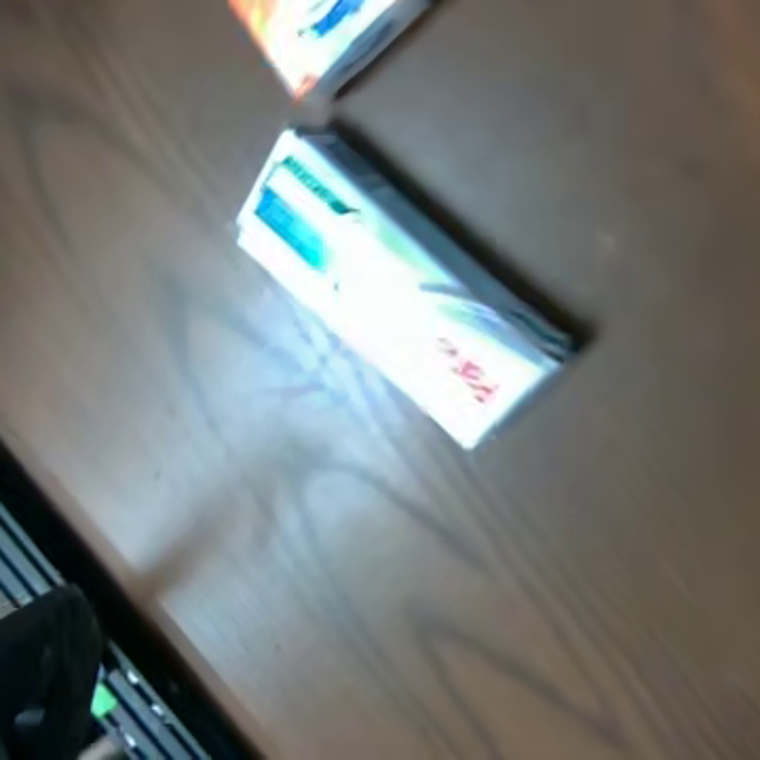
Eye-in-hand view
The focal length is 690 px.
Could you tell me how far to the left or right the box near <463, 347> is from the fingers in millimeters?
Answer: Right by 13 millimetres
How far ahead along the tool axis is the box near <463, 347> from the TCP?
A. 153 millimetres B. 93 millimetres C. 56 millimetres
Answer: A
